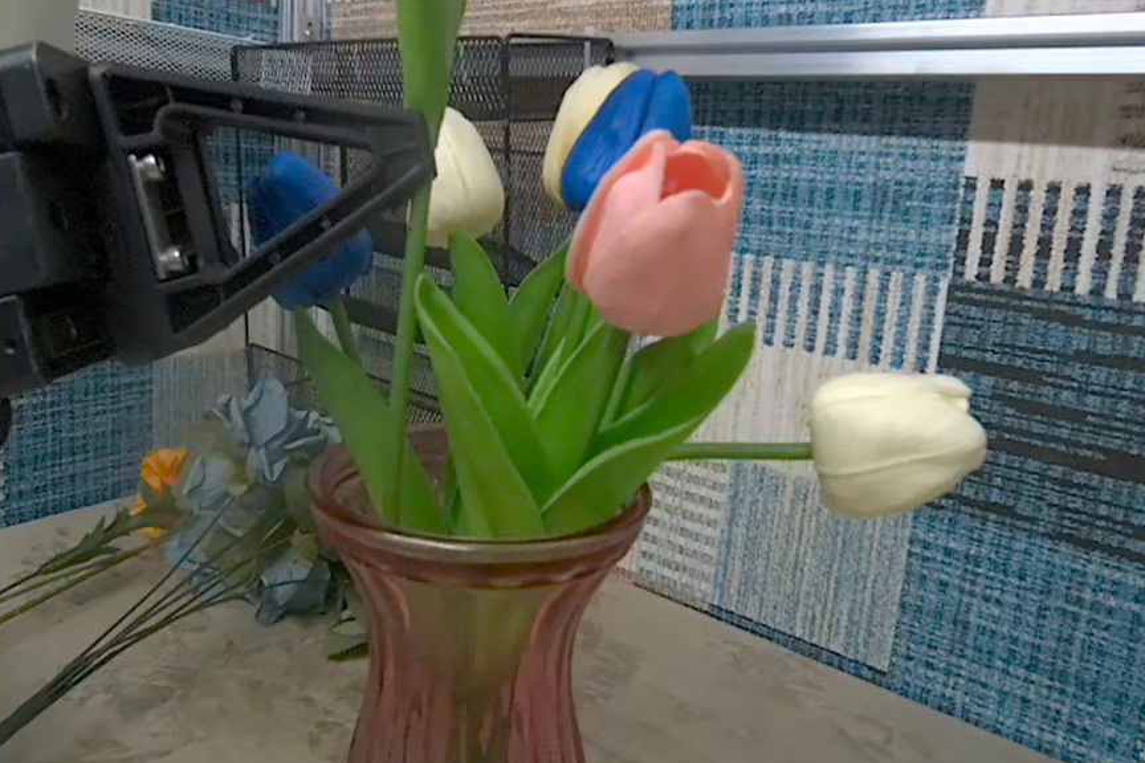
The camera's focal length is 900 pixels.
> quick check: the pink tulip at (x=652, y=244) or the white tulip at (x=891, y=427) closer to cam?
Closer: the pink tulip
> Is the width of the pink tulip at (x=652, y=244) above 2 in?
no
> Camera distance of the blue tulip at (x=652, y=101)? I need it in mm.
It's 239 mm away.
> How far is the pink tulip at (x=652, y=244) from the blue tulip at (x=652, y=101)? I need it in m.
I get 0.077 m.
